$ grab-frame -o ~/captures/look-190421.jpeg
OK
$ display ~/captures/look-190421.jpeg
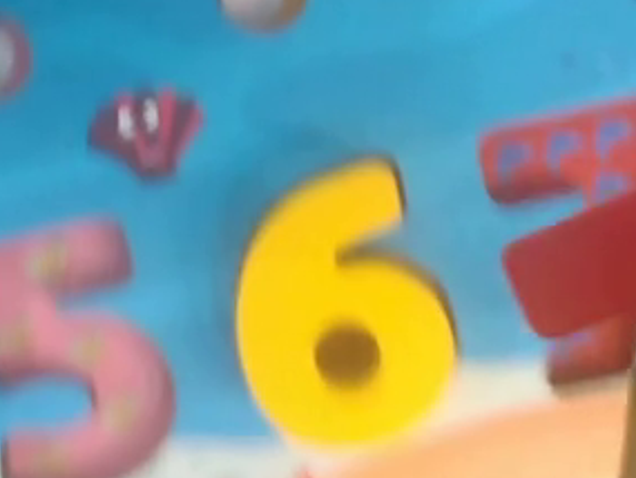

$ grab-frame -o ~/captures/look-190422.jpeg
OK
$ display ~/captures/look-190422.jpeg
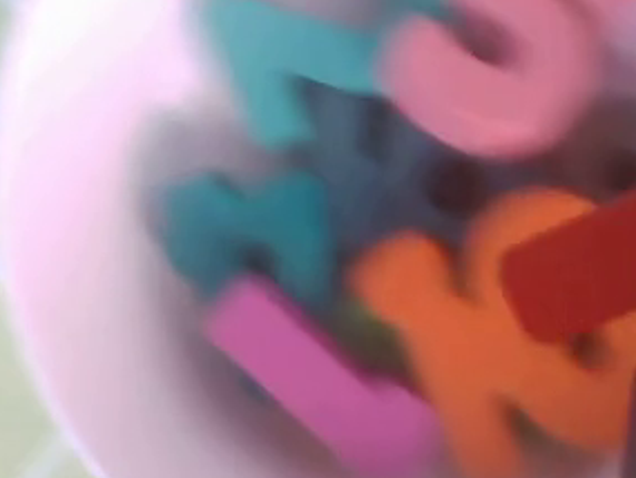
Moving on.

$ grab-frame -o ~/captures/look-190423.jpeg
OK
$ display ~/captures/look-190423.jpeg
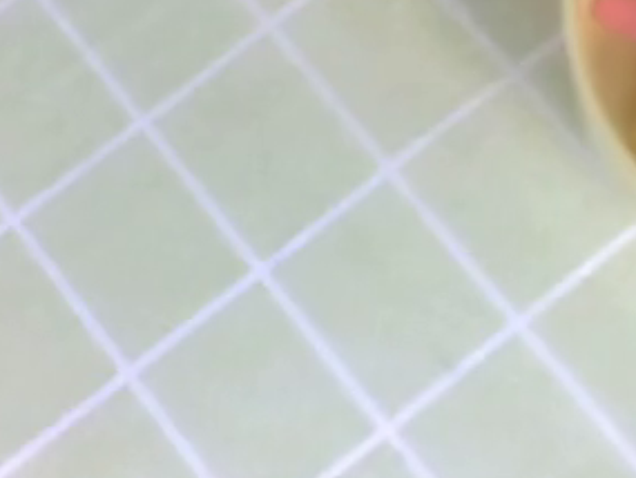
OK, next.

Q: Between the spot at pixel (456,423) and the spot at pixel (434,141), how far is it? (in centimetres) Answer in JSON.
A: {"estimate_cm": 6.7}
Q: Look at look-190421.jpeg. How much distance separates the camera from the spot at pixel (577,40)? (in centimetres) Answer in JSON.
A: {"estimate_cm": 18.4}
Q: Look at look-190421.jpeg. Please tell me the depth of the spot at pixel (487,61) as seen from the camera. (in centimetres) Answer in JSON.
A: {"estimate_cm": 18.5}
